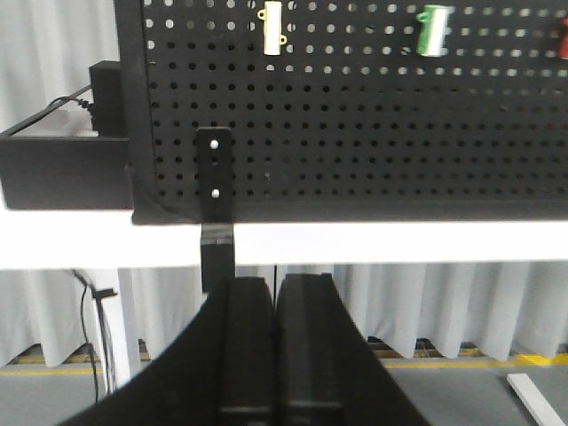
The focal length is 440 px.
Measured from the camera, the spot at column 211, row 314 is 95 mm away.
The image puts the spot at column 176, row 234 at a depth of 406 mm.
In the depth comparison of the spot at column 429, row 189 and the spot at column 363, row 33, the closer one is the spot at column 363, row 33.
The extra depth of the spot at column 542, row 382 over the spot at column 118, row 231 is 972 mm.
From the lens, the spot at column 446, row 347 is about 1411 mm away.
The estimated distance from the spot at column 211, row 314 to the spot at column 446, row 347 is 1505 mm.
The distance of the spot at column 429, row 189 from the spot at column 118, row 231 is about 294 mm.
